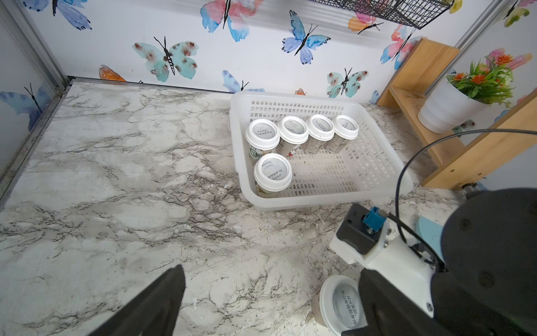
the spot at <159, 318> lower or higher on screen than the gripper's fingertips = Lower.
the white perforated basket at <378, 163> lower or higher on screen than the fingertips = Higher.
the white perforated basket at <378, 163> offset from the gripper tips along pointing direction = 31.4 cm.
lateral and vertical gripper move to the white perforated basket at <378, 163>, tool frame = 23.6 cm right; 8.3 cm down.
